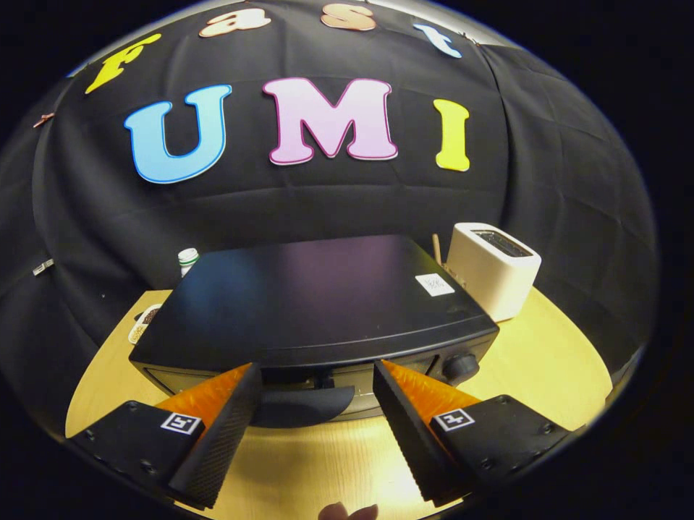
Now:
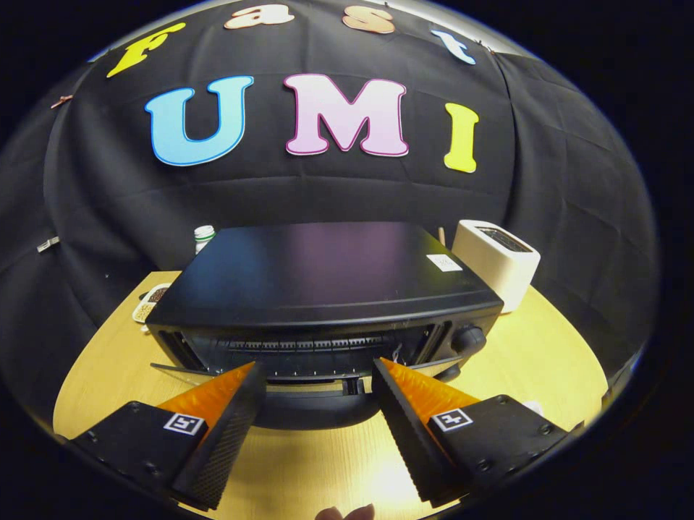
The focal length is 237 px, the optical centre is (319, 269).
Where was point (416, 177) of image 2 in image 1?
[408, 179]
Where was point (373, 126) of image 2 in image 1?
[359, 129]
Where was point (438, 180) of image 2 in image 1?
[431, 181]
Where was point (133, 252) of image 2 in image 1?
[126, 272]
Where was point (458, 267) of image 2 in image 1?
[450, 289]
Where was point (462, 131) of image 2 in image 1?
[453, 128]
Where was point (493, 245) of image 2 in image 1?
[491, 251]
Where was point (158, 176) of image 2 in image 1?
[144, 195]
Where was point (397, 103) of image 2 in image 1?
[383, 103]
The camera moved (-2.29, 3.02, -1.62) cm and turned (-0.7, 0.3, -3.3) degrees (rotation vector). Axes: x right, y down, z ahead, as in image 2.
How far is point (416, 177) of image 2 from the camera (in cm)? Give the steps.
In image 1: (408, 179)
Lens distortion: too large to triangulate
Depth ≈ 66.3 cm
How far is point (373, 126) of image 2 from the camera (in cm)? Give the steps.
In image 1: (359, 129)
Lens distortion: too large to triangulate
Depth ≈ 56.2 cm
